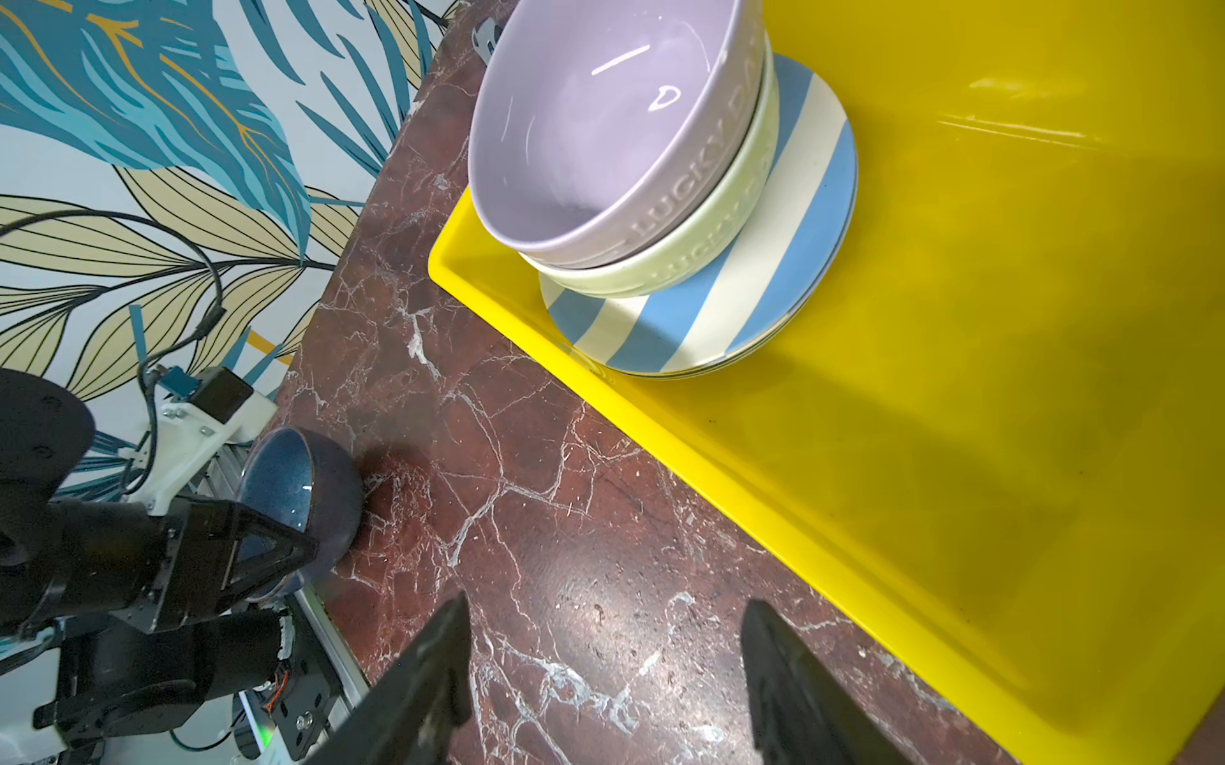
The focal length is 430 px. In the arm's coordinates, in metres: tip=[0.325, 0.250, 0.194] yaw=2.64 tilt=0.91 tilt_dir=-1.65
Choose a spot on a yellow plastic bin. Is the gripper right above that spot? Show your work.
Yellow plastic bin: at (994, 331)
Going straight down, the gripper lands at: (745, 565)
Gap right in the image ≈ 0.134 m
Gap up in the image ≈ 0.104 m
Image right, in the arm's axes = (cos(yaw), sin(yaw)) = (cos(2.64), sin(2.64)) = (-0.877, 0.481)
Image up, in the arm's axes = (-sin(yaw), cos(yaw)) = (-0.481, -0.877)
Move = gap right * image right + gap up * image up = 0.134 * (-0.877, 0.481) + 0.104 * (-0.481, -0.877) = (-0.168, -0.027) m
Goal = tip + move = (0.325, 0.250) + (-0.168, -0.027) = (0.157, 0.223) m
Distance to move = sqrt((-0.168)^2 + (-0.027)^2) = 0.170 m
Lined up (within 0.02 m)? 0.170 >= 0.02, so no
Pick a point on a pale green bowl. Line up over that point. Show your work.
Pale green bowl: at (696, 240)
Going straight down, the gripper lands at: (745, 565)
Gap right in the image ≈ 0.013 m (measured in the arm's xy plane; from this camera angle, the point appears left of the landing spot)
Gap up in the image ≈ 0.134 m
Image right, in the arm's axes = (cos(yaw), sin(yaw)) = (cos(2.64), sin(2.64)) = (-0.877, 0.481)
Image up, in the arm's axes = (-sin(yaw), cos(yaw)) = (-0.481, -0.877)
Move = gap right * image right + gap up * image up = 0.013 * (-0.877, 0.481) + 0.134 * (-0.481, -0.877) = (-0.076, -0.111) m
Goal = tip + move = (0.325, 0.250) + (-0.076, -0.111) = (0.249, 0.139) m
Distance to move = sqrt((-0.076)^2 + (-0.111)^2) = 0.135 m
Lined up before moving (within 0.02 m)? 0.135 >= 0.02, so no
